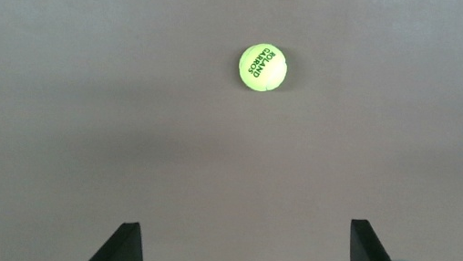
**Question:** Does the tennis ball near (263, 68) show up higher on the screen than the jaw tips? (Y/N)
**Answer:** Y

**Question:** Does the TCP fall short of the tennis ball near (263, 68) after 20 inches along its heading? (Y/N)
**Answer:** N

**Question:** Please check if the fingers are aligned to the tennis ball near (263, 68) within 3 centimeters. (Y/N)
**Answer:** N

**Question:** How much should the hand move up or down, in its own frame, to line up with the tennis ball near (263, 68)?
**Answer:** up by 2.7 inches

